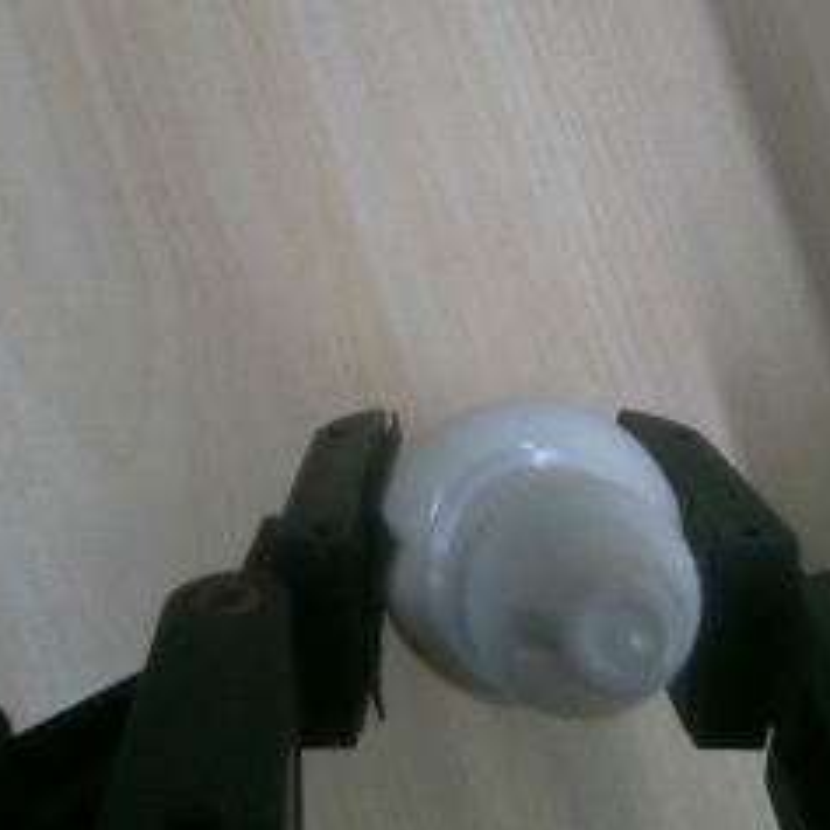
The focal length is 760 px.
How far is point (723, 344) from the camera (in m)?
0.126
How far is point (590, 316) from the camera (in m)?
0.126
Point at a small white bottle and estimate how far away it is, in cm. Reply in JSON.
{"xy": [541, 569], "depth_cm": 6.9}
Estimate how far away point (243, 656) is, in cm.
6.3
